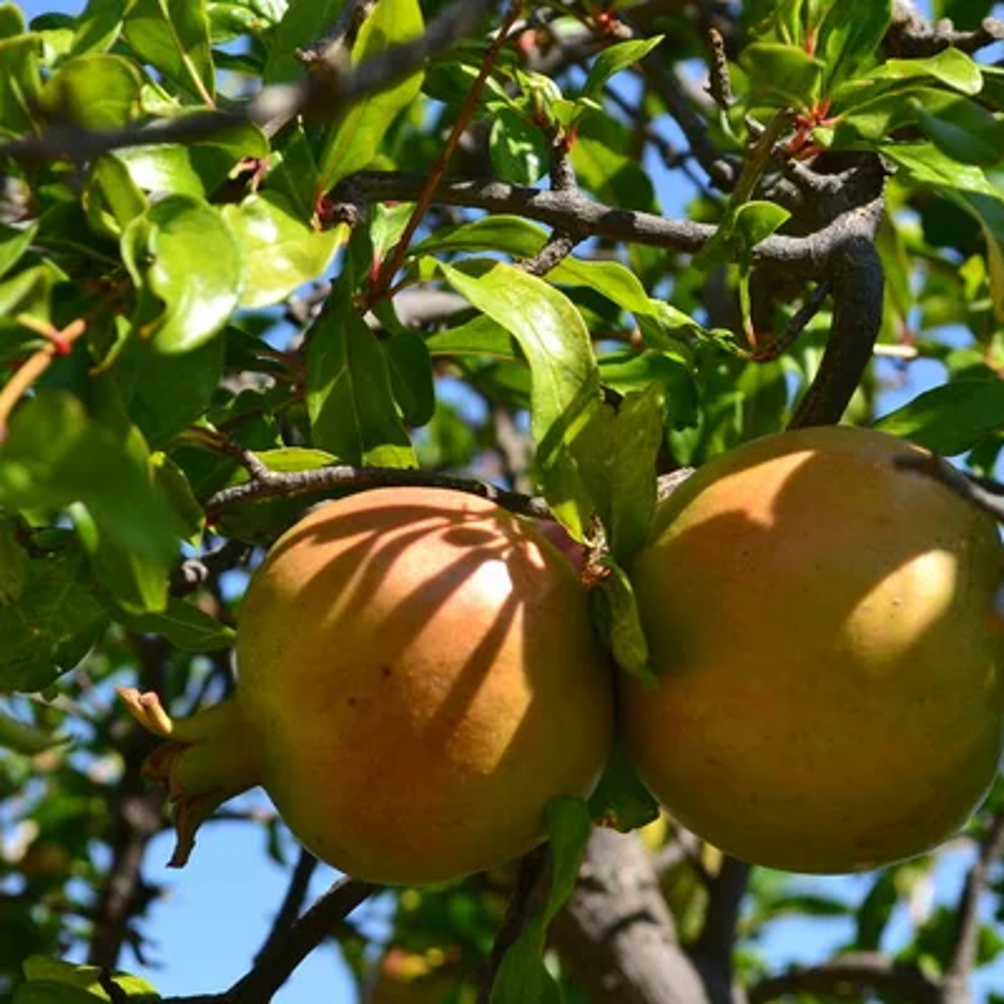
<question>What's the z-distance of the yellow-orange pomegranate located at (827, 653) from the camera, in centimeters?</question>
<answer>55.1 cm</answer>
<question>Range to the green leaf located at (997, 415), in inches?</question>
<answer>24.6 in</answer>
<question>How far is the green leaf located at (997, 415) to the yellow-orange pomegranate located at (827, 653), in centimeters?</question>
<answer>9.6 cm</answer>
